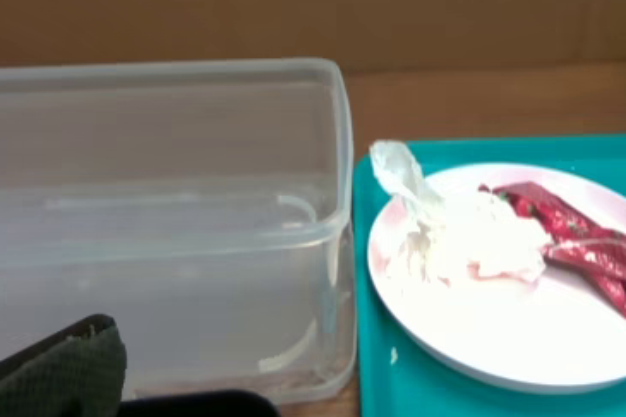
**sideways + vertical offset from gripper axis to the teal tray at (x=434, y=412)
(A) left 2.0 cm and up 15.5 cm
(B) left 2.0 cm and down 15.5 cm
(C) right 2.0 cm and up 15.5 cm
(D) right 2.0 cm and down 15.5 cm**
D

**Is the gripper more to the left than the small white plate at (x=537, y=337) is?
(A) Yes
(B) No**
A

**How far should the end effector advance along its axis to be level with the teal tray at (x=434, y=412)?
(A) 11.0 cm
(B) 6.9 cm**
A

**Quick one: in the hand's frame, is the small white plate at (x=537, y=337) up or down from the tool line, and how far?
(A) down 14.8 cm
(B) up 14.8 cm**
A

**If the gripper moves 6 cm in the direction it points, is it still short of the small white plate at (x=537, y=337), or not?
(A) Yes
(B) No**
A

